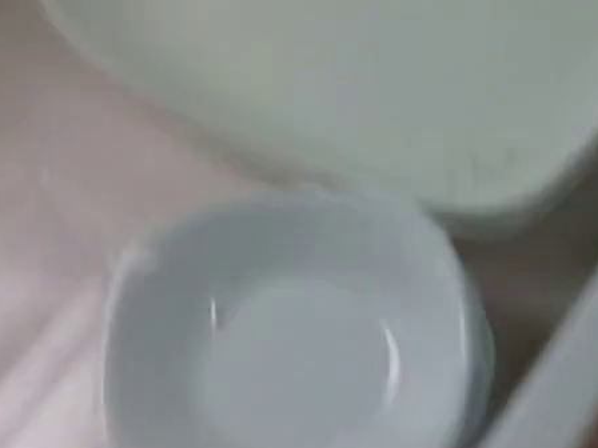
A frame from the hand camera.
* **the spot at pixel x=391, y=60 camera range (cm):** 47
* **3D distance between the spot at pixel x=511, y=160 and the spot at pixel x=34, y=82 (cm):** 21
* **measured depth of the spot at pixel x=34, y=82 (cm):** 52
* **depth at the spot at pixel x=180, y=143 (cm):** 49
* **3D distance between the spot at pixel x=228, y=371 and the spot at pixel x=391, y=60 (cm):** 14
